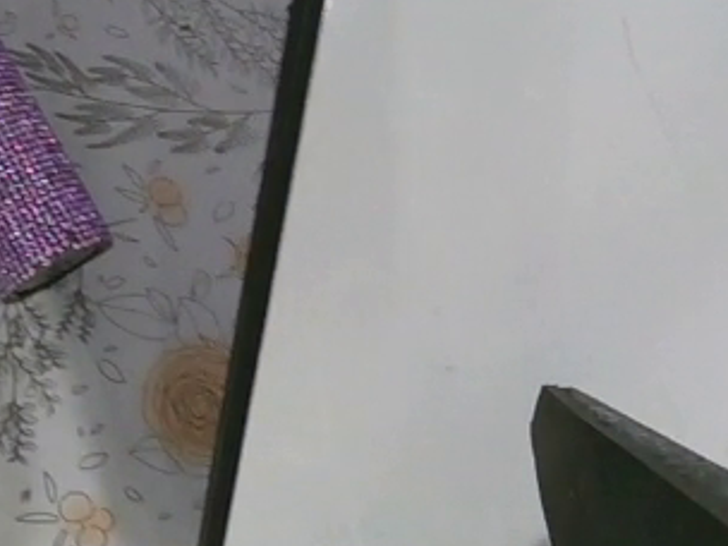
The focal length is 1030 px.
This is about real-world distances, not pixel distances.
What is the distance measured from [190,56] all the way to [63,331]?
4.57 inches

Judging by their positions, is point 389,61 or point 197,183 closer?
point 389,61

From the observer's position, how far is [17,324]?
290mm

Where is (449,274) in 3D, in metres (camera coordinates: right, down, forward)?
(0.019, 0.000, 0.253)

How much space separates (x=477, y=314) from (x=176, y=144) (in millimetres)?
132

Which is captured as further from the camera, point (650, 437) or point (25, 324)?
point (25, 324)

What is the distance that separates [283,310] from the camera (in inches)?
9.09

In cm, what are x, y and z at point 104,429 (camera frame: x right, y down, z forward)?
(-7.6, 4.6, 29.2)

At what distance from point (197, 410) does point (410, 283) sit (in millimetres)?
96

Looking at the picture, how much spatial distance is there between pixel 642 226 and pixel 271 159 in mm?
114

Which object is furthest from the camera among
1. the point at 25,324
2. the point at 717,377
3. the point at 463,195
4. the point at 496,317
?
the point at 717,377

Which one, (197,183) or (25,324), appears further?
(197,183)

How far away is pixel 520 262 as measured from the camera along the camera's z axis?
0.867 ft

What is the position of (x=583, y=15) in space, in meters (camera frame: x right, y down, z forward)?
(0.048, -0.058, 0.240)

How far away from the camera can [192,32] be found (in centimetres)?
36.4

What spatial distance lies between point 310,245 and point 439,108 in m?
0.04

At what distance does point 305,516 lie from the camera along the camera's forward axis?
0.861 ft

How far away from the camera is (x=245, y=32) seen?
37.6cm

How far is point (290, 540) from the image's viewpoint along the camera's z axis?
264 mm

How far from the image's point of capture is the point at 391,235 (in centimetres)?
23.9

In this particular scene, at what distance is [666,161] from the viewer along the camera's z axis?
0.908ft

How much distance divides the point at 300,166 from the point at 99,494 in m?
0.12

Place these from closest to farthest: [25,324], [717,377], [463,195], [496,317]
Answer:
[463,195]
[496,317]
[25,324]
[717,377]
